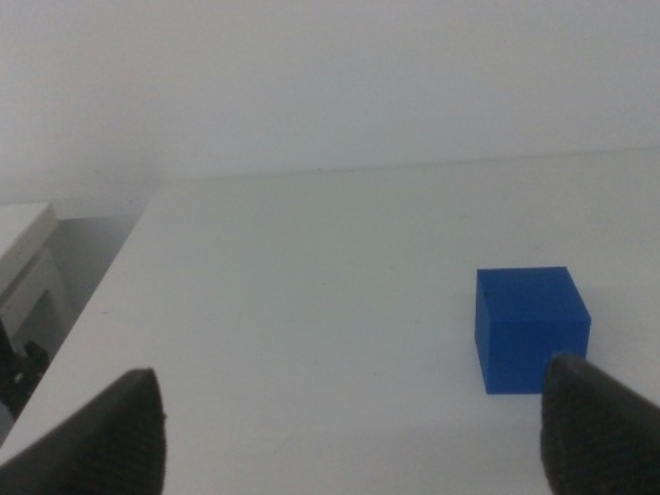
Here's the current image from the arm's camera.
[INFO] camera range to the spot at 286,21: 22.3 in.
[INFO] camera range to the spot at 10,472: 3.2 in.
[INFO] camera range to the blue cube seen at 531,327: 12.1 in.
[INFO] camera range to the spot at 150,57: 23.1 in.
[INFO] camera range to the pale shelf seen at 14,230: 22.6 in.
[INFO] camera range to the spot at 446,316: 15.9 in.
